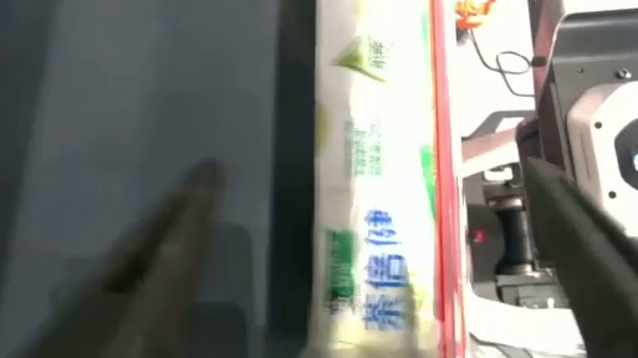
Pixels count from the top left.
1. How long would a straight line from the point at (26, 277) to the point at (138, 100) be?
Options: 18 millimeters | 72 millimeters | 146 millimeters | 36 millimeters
72 millimeters
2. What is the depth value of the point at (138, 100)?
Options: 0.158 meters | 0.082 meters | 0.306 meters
0.158 meters
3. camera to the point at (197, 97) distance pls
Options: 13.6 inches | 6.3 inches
6.3 inches
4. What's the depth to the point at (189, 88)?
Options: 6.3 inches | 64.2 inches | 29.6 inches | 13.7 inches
6.3 inches
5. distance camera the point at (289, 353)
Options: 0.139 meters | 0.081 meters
0.139 meters
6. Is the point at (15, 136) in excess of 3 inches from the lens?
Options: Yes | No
Yes
